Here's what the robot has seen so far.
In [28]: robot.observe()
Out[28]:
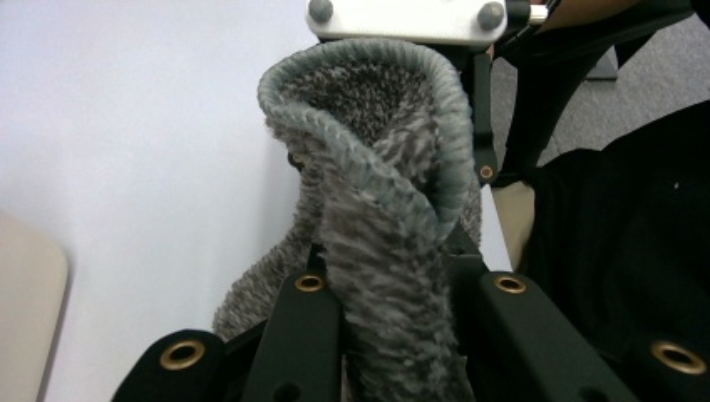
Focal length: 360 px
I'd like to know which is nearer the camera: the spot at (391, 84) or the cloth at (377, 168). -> The cloth at (377, 168).
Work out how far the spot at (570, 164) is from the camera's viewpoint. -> Around 17.3 inches.
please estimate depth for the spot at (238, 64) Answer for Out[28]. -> Around 14.4 inches.
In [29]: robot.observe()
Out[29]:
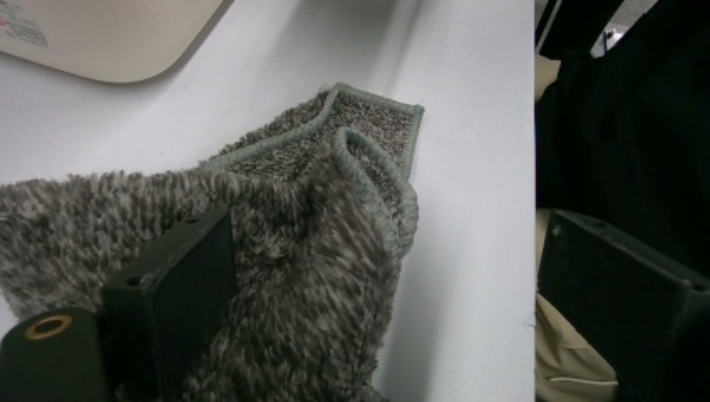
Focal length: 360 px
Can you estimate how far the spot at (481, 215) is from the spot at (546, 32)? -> Around 15.7 inches.
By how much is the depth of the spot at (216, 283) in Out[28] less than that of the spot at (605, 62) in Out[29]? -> 2.3 inches.
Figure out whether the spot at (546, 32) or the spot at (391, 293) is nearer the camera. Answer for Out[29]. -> The spot at (391, 293).
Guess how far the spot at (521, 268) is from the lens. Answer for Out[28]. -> Around 14.5 inches.
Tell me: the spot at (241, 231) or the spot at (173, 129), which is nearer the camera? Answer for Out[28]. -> The spot at (241, 231).
